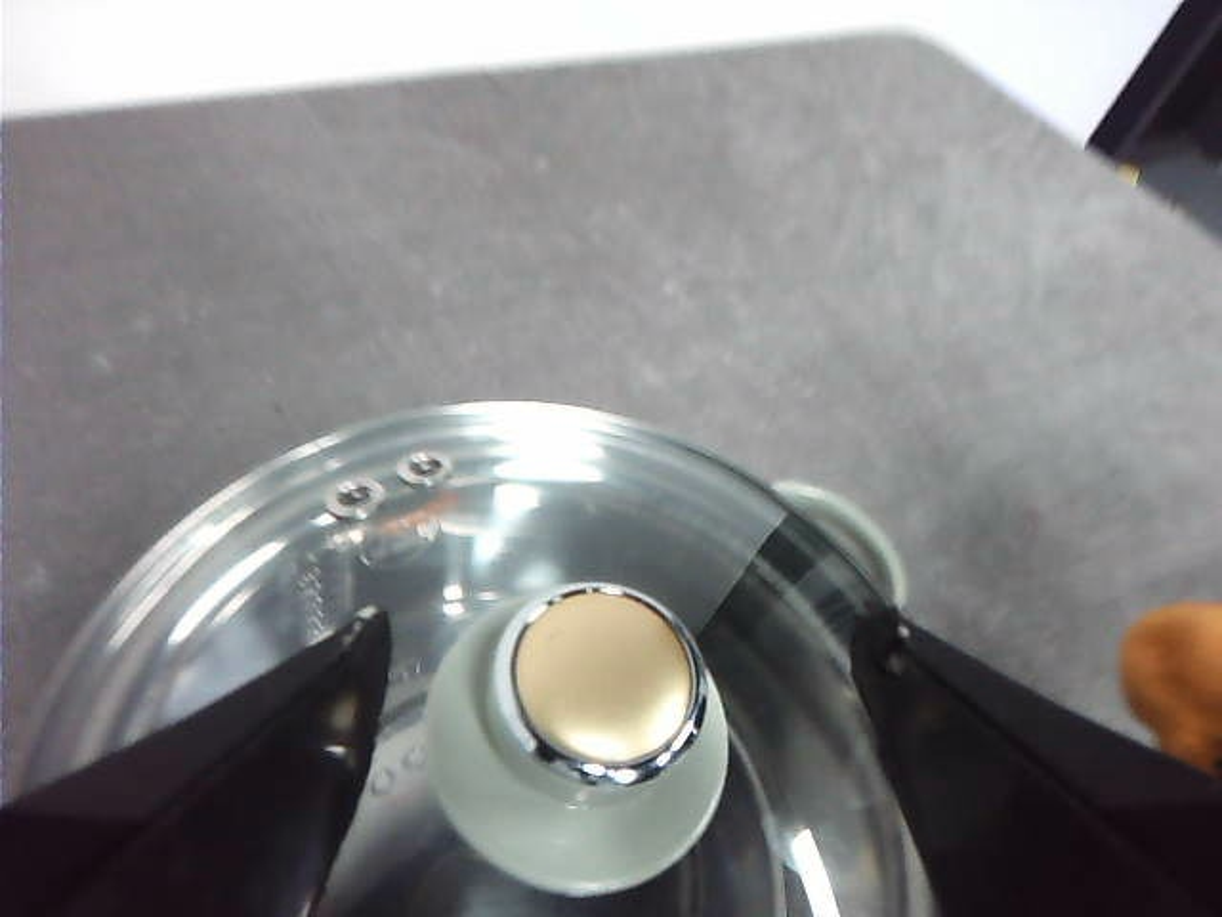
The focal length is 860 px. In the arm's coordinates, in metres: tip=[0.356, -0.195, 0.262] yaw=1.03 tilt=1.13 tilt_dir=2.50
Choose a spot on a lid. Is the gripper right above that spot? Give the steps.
Lid: pixel (461, 520)
Going straight down, the gripper lands at: (570, 779)
Error right in the picture ≈ -0.031 m
Error up in the picture ≈ 0.105 m
Picture right, in the arm's axes = (cos(yaw), sin(yaw)) = (cos(1.03), sin(1.03)) = (0.515, 0.857)
Picture up, in the arm's axes = (-sin(yaw), cos(yaw)) = (-0.857, 0.515)
Move = error right · picture right + error up · picture up = -0.031 · (0.515, 0.857) + 0.105 · (-0.857, 0.515) = (-0.106, 0.028) m
New position = tip + move = (0.356, -0.195) + (-0.106, 0.028) = (0.250, -0.167) m
Length of the move = √((-0.106)² + 0.028²) = 0.110 m
Lined up (within 0.02 m)? 0.110 ≥ 0.02, so no
